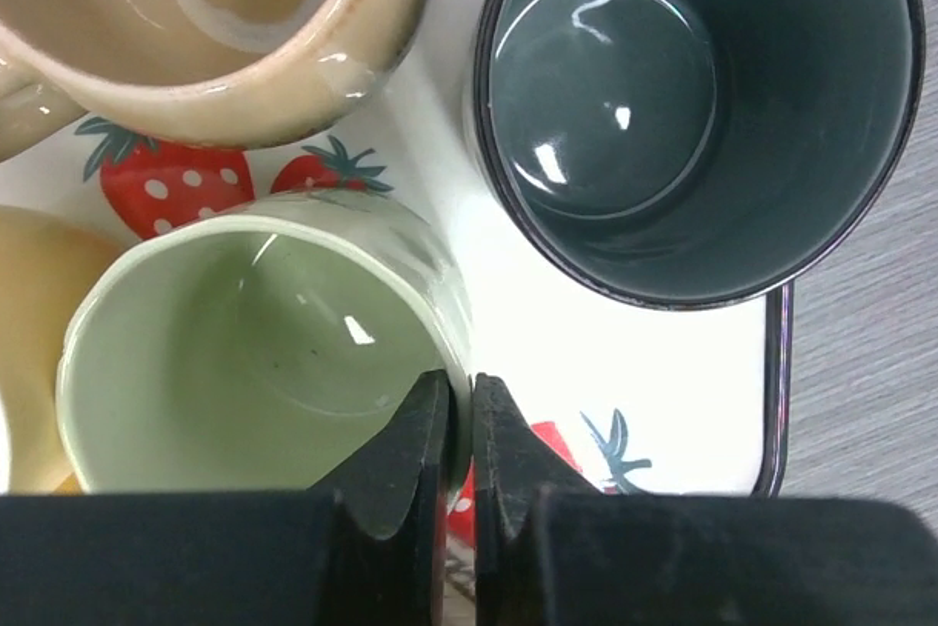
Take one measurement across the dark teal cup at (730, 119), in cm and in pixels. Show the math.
True size ≈ 9.0 cm
Opposite edges: (469, 119), (914, 119)
Size in the image = 914 - 469 = 445 px
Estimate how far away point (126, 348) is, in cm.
14.4
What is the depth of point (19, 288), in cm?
13.7
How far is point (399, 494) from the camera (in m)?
0.077
